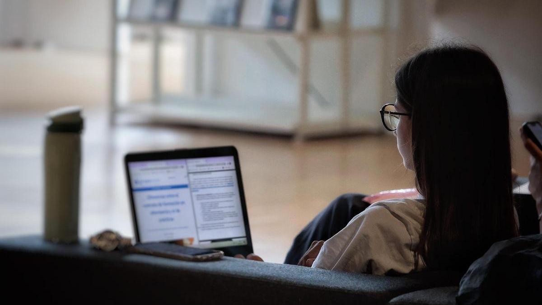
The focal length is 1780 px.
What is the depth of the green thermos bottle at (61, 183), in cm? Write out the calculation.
Edge pixels: (65, 107), (60, 243)
Real size ≈ 26.4 cm
Size in the image = √((65 - 60)² + (243 - 107)²) = 136 px
Depth = focal length × real size / size in the image = 1780 × 26.4 / 136 = 345.5 cm
